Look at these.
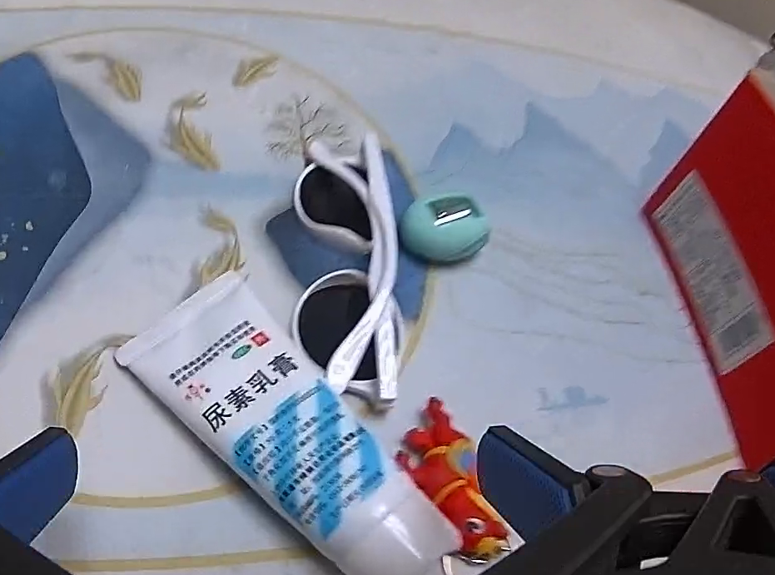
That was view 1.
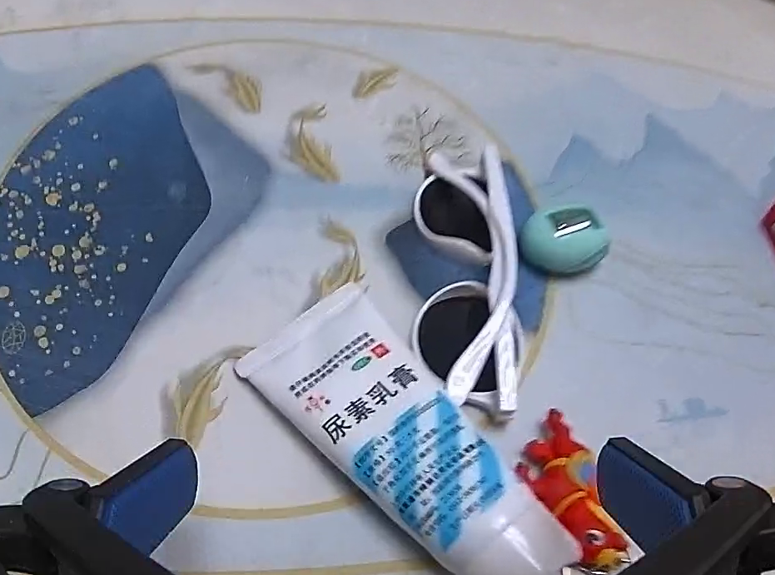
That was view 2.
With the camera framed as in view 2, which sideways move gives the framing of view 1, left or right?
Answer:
right
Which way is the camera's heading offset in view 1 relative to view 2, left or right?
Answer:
right
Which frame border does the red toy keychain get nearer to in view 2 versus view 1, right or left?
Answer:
right
